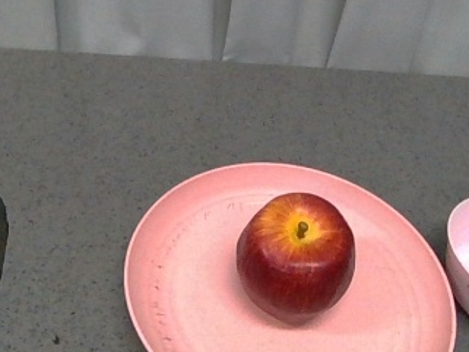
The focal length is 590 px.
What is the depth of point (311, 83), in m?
0.68
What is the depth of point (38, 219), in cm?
48.0
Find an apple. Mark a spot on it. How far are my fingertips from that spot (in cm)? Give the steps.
Where the fingertips would meet: at (247, 207), depth ≈ 10.2 cm
Apple: at (295, 249), depth ≈ 37.1 cm
Ahead = object depth − fingertip depth = 37.1 − 10.2 = 26.9 cm
Right of the fingertips ≈ 5.8 cm
Down from the fingertips ≈ 7.6 cm
Total distance = √(ahead² + right² + down²) = √(26.9² + 5.8² + 7.6²) = 28.5 cm
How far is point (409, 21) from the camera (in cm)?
67.0
